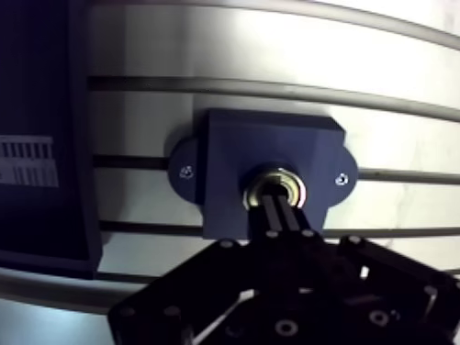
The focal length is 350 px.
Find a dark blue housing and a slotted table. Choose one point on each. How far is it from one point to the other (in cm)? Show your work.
Dark blue housing: at (224, 170), depth ~ 18.9 cm
Slotted table: at (431, 119), depth ~ 20.2 cm
Offset in the image plane ~ 14.5 cm
Depth offset = 20.2 - 18.9 = 1.3 cm
Total distance = sqrt(offset in the image plane**2 + depth offset**2) = sqrt(14.5**2 + 1.3**2) = 14.6 cm
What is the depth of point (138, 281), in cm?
26.4
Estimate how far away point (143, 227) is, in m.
0.24
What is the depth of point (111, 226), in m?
0.24
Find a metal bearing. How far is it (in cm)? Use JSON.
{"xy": [272, 172], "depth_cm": 18.5}
